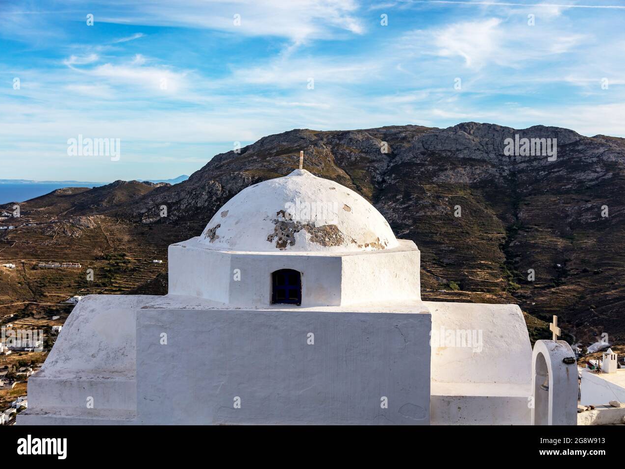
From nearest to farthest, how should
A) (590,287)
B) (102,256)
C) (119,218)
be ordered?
(590,287), (102,256), (119,218)

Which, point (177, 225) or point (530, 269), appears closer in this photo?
point (530, 269)

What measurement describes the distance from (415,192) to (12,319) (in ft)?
96.9

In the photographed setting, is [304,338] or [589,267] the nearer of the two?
[304,338]

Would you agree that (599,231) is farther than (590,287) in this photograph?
Yes

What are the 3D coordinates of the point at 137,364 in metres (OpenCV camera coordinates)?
(-2.55, 1.90, 7.27)

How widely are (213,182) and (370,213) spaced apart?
3145cm

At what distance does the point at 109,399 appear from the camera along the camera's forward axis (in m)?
7.84

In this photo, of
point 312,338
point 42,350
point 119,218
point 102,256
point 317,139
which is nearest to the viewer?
point 312,338

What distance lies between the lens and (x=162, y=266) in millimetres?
31289

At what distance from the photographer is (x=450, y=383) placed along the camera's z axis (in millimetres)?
7986

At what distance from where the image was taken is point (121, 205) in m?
46.6

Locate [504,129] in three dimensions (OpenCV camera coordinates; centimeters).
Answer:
(2097, -1151, 5452)

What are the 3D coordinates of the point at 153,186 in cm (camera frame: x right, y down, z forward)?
(-2152, -654, 6738)

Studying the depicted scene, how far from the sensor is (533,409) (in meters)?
7.35

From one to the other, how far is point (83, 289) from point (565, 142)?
47.0 meters

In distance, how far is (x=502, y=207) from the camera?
133ft

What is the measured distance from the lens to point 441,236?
3468cm

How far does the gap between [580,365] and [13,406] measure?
18123mm

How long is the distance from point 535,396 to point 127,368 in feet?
21.0

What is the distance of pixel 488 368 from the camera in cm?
815

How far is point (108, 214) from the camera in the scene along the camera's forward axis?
1614 inches
